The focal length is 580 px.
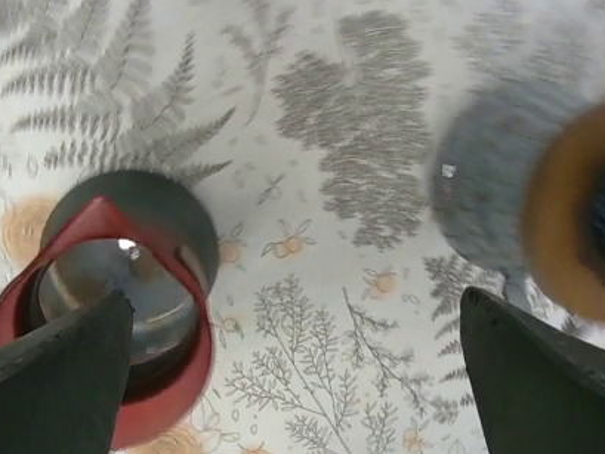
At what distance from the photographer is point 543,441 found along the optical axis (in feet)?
0.33

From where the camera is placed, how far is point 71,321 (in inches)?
4.58

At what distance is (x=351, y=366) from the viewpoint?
0.35m

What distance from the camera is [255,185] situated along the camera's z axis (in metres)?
0.32

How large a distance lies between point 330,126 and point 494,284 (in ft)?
0.47

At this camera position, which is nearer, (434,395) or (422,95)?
(422,95)

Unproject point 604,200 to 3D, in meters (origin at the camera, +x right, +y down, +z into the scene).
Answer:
(0.119, -0.011, 0.228)

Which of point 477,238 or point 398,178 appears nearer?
point 477,238

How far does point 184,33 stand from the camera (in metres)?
0.29

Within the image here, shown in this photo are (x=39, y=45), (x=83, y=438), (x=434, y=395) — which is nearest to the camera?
(x=83, y=438)

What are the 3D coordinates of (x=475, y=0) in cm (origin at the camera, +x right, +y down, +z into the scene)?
(9.6, -12.5, 32.0)

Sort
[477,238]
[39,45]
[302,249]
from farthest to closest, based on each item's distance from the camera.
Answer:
[302,249] → [477,238] → [39,45]

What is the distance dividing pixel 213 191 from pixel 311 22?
4.06 inches

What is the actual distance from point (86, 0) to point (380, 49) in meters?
0.15

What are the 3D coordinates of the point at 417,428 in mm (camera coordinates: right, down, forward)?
(74, 129, 371)

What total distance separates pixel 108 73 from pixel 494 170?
20.0cm

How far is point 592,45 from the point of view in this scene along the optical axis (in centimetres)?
34.0

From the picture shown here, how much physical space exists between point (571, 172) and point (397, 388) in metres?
0.18

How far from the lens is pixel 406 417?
14.48 inches

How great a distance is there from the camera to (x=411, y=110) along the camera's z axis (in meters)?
0.33

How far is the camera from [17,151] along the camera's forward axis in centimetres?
29.0

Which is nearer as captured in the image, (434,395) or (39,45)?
(39,45)

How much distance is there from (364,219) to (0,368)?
25.9 cm
